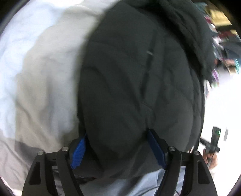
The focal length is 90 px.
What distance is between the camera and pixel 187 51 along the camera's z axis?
21.5 centimetres

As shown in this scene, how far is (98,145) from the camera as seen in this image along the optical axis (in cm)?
9.0

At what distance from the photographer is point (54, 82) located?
9.4 centimetres

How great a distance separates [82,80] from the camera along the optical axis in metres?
0.094

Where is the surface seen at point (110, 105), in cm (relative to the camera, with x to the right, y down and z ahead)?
(-0.9, 0.0, 9.4)

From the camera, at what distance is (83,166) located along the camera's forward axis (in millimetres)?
90

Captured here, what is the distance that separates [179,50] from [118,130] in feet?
0.825

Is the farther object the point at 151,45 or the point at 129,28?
the point at 151,45

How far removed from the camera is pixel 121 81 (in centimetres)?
9.9

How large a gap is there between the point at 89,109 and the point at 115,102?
0.094 ft

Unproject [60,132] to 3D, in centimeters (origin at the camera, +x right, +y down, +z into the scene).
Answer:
(-7.9, 3.8, 10.3)

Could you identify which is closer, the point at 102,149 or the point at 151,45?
the point at 102,149

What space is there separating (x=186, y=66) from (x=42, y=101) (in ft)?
1.033

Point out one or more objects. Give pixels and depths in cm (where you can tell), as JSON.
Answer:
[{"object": "bed", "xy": [37, 84]}, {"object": "black jacket", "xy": [135, 84], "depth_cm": 10.5}]

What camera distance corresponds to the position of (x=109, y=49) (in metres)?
0.094

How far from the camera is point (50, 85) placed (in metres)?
0.091

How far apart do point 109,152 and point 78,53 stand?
0.128 m
